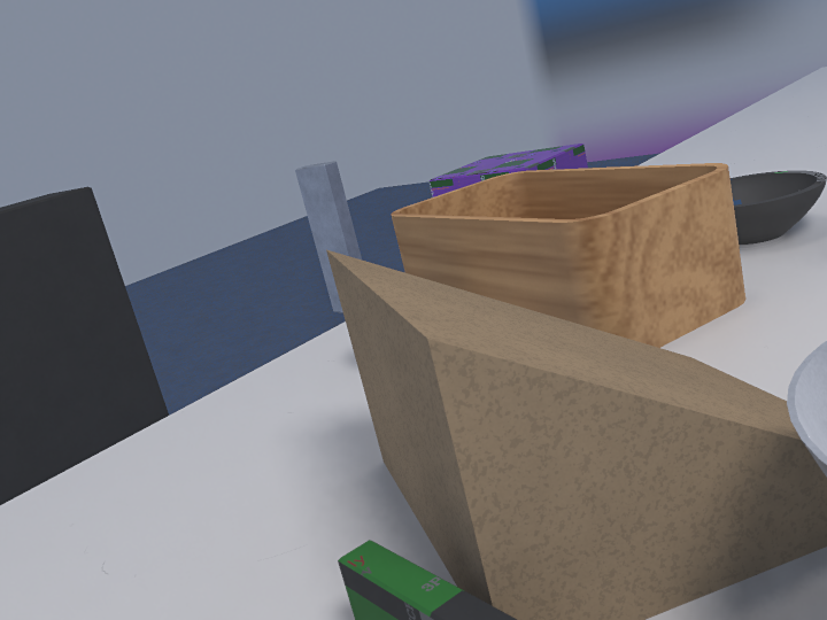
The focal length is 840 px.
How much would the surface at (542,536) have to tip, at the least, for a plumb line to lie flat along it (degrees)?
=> 0 deg.
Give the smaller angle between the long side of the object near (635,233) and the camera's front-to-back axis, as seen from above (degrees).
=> 29 deg.
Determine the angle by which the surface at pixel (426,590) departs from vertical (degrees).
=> 90 deg.
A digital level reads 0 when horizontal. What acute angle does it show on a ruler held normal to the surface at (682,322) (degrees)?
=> 0 deg.
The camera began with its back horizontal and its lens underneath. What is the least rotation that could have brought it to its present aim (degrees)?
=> 74 deg.
